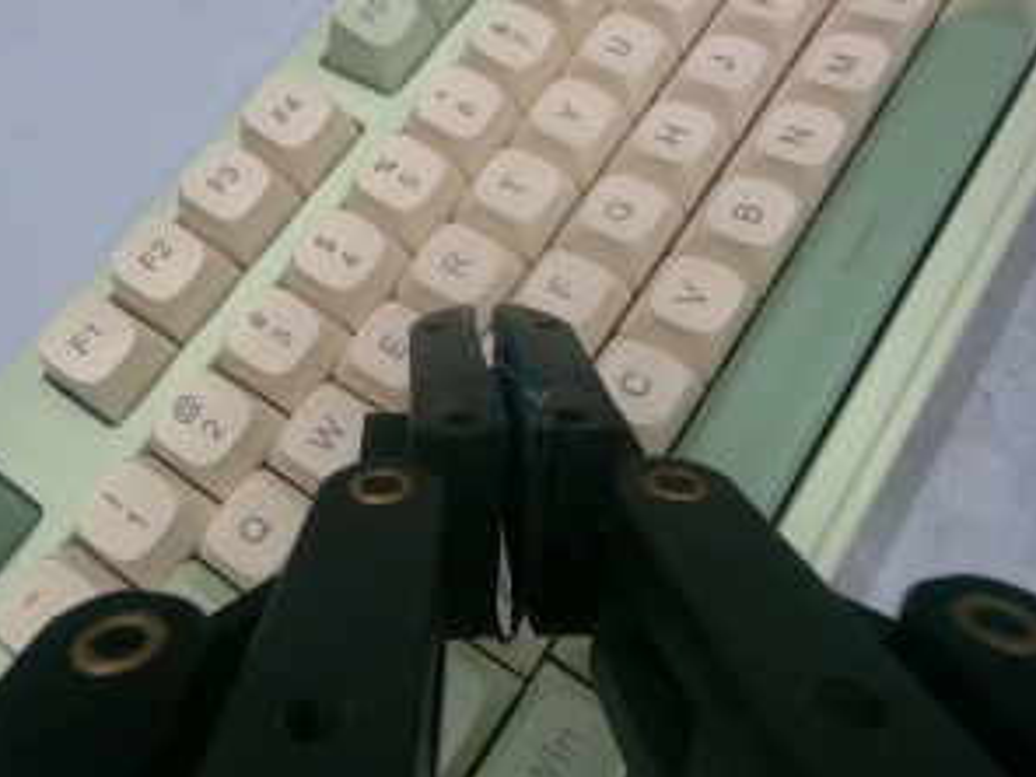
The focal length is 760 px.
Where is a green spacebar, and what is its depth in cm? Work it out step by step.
Location: (757, 428)
Edges: (813, 221), (909, 279)
Size in pixels = √((909 − 813)² + (279 − 221)²) = 112 px
True size ≈ 1.8 cm
Distance = focal length × true size ÷ size in pixels = 760 × 1.8 ÷ 112 = 12.2 cm
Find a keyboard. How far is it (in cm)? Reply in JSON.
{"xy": [729, 180], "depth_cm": 13.2}
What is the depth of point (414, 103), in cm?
14.3
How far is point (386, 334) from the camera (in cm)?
13.0
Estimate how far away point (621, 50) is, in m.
0.15
